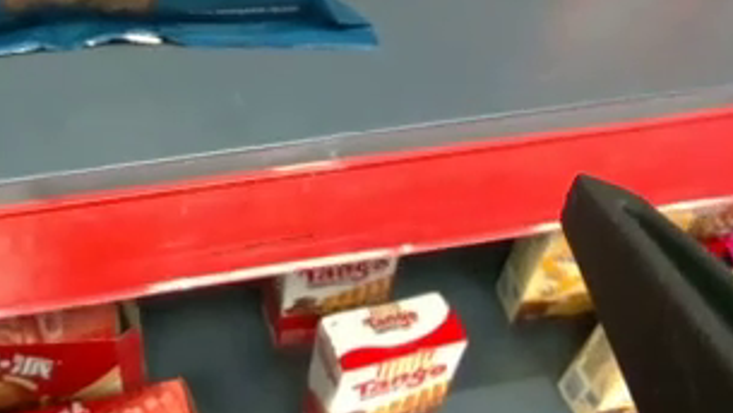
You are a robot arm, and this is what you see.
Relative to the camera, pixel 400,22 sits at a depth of 35.1 centimetres.
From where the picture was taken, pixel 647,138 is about 33.5 centimetres away.
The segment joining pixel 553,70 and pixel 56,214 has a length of 20.3 centimetres.
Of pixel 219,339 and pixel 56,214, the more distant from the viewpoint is pixel 219,339.
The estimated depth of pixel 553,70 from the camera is 33.7 centimetres.
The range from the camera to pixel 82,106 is 28.1 centimetres.
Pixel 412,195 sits 30.5 centimetres from the camera.
